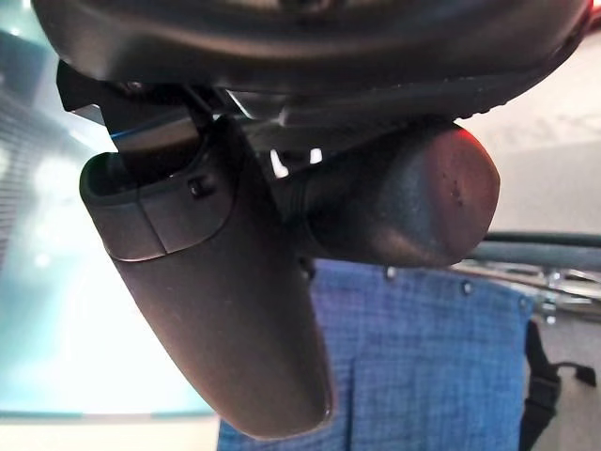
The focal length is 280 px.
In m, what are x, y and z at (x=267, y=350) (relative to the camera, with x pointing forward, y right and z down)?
(0.073, -0.008, 0.030)

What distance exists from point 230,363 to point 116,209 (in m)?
0.04

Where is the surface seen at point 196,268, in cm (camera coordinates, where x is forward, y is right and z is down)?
(6.2, -2.3, 0.7)

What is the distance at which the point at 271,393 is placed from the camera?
0.254 ft

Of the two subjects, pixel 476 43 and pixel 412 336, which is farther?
pixel 412 336

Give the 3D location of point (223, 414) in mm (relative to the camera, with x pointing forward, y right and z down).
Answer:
(79, -21, 50)

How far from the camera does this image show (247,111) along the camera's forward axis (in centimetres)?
6.1

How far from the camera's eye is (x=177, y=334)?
0.07 meters

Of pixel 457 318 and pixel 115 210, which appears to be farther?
pixel 457 318

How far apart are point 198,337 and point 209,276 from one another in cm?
1.7

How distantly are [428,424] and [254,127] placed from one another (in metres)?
0.31

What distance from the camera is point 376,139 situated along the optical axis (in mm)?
68

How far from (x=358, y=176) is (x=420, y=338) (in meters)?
0.26

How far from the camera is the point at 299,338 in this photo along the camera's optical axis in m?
0.08

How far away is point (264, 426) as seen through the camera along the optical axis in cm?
8.2

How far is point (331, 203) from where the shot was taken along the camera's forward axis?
0.241 feet

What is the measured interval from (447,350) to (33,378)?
110.3cm

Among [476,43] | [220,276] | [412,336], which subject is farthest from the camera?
[412,336]

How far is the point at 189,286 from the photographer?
0.06 metres

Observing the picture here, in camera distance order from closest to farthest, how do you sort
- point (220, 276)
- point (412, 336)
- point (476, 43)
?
point (476, 43)
point (220, 276)
point (412, 336)

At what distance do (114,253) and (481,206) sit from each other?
0.08 m

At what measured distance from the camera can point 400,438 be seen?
0.807 feet

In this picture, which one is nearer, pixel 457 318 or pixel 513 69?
pixel 513 69
